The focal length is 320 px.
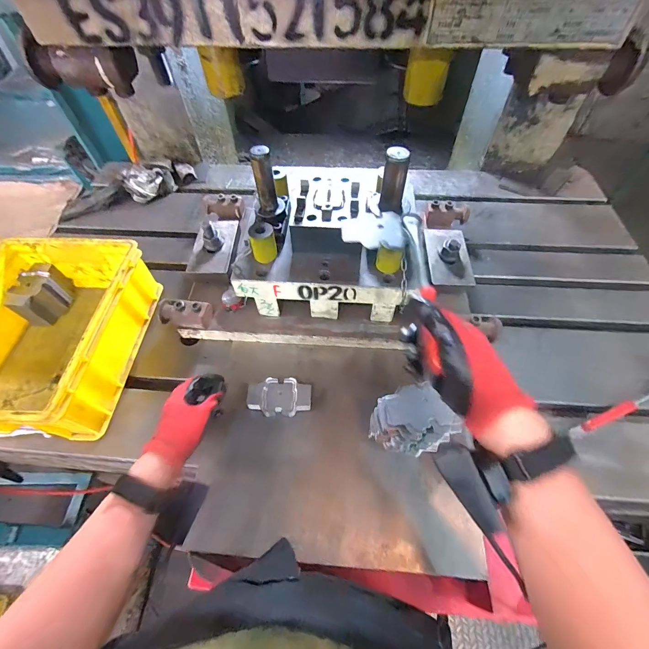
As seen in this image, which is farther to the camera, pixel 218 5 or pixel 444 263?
pixel 444 263

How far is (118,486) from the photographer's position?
0.378 metres

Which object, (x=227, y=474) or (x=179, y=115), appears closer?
(x=227, y=474)

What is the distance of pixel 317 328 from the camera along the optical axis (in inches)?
24.05

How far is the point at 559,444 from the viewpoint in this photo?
0.274 metres

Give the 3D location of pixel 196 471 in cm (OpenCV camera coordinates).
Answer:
(-19.8, 22.8, 50.2)

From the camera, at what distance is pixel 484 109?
1.070 metres

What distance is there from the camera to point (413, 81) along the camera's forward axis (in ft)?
1.114

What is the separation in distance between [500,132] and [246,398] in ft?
3.413

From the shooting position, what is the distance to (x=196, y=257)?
0.665 metres

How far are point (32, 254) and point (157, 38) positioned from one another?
60.4 centimetres

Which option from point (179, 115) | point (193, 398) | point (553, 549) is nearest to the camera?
point (553, 549)

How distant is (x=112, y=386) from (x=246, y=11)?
22.63 inches

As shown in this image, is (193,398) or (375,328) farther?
(375,328)

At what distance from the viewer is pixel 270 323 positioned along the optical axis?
24.58 inches

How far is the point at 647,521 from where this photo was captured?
2.333ft

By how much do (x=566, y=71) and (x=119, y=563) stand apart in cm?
65.0

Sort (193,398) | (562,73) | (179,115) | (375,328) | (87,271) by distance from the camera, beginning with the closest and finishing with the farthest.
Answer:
(562,73), (193,398), (375,328), (87,271), (179,115)

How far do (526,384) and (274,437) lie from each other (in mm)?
488

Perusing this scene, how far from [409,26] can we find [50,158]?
9.054 feet

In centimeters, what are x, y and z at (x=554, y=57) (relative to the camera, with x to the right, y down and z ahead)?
(20.2, -23.5, 28.5)

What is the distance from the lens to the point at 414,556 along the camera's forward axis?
447 mm

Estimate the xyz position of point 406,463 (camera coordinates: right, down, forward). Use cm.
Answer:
(12.6, 21.2, 49.5)
